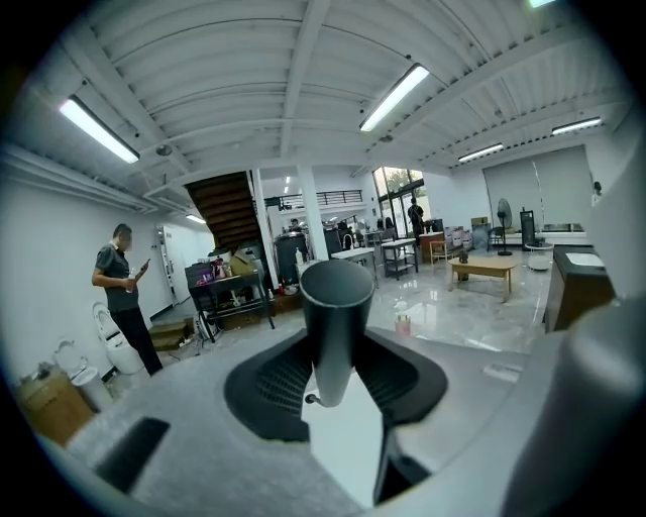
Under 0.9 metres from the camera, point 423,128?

no

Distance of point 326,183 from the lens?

5.37 metres

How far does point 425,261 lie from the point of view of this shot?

3.80 metres

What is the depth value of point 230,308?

2.07 metres

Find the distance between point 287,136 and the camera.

1.84 metres

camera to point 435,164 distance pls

3.77 metres

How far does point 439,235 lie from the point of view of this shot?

3.54 metres

